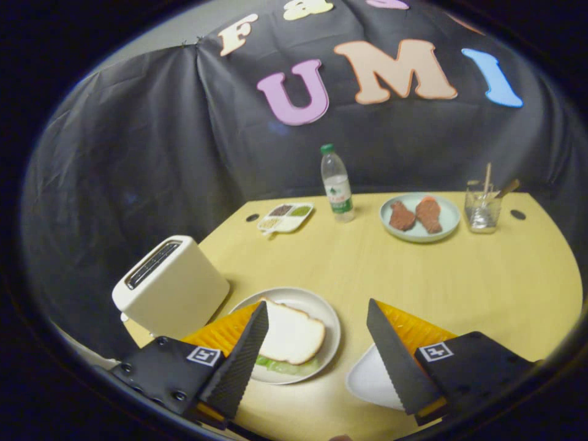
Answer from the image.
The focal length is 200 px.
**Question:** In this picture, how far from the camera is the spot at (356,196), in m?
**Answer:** Around 0.663 meters

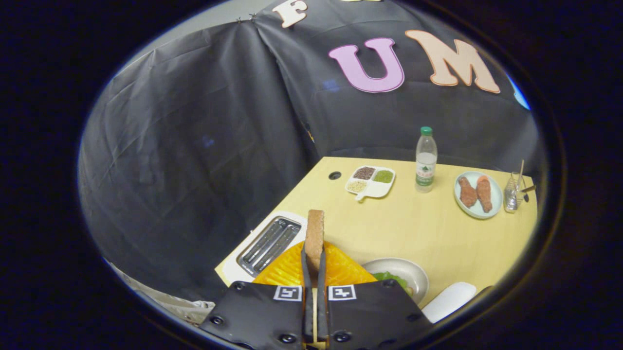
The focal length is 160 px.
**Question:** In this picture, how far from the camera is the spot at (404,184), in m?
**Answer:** Around 0.486 meters

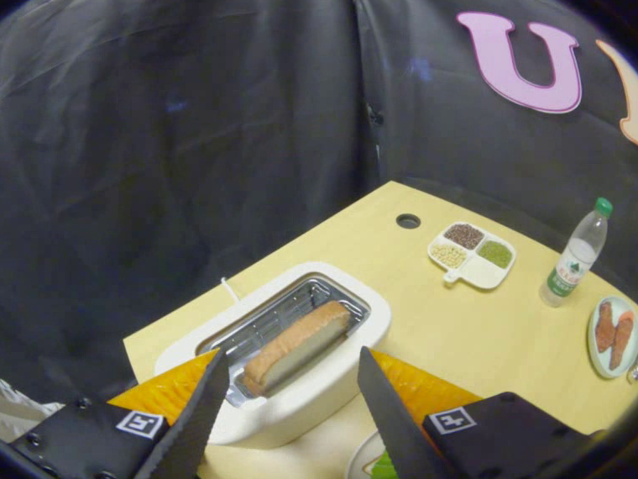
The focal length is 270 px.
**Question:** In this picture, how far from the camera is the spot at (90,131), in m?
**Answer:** Around 0.370 meters

